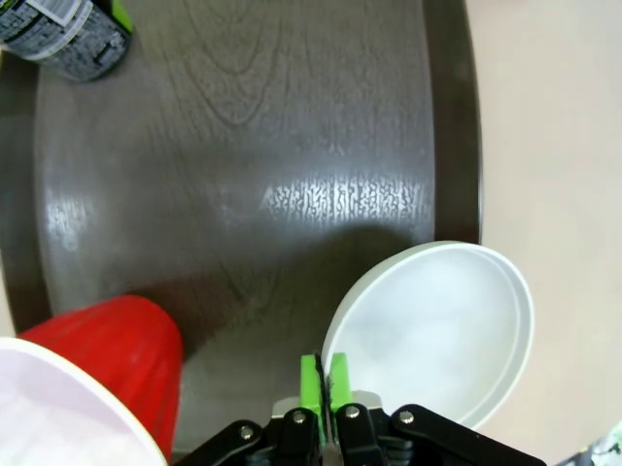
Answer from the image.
Which of the dark can at pixel x=66, y=35 and the tray at pixel x=244, y=146 is the camera farther from?
The tray is more distant.
In this image, which is closer: point x=383, y=138 or point x=371, y=327?
Point x=371, y=327.
depth of point x=394, y=46
Estimated at 190mm.
nearer the camera? point x=147, y=177 or point x=182, y=448
The closer one is point x=147, y=177.
Can you tell how far point x=187, y=315 is from the camera?
Roughly 197mm from the viewpoint.
What is the distance between the camera and point x=56, y=183?
164mm.
